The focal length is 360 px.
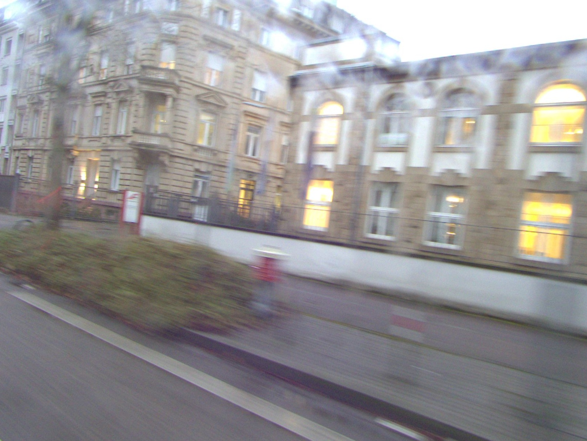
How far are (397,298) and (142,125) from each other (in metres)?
21.0

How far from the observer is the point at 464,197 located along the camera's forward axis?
13400 millimetres

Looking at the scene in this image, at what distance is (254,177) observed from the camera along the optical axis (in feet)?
86.8

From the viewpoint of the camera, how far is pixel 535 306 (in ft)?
22.1

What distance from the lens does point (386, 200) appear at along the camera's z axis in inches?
585

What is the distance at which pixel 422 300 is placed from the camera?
784 centimetres

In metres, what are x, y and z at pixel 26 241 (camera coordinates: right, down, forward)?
(-6.03, 0.47, 8.28)

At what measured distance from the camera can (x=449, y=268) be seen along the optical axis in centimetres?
759

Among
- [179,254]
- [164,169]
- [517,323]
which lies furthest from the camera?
[164,169]

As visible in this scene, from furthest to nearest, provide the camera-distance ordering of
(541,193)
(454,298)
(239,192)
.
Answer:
(239,192) > (541,193) > (454,298)

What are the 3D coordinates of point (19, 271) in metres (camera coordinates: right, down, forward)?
(-5.32, 0.95, 7.08)

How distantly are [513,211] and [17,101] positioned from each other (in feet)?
133

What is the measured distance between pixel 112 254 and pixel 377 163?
11.1 meters

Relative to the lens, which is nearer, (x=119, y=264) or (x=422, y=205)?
(x=119, y=264)

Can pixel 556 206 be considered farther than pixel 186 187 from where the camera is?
No

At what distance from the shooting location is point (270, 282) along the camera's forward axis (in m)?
5.40

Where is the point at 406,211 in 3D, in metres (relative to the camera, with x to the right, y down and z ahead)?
(4.46, -0.32, 14.18)

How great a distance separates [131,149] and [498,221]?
834 inches

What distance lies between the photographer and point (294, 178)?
17.0 metres

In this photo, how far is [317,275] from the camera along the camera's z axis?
30.4 ft

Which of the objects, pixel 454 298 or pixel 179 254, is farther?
pixel 454 298

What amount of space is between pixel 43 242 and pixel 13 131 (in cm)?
3495

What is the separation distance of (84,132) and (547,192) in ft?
95.3
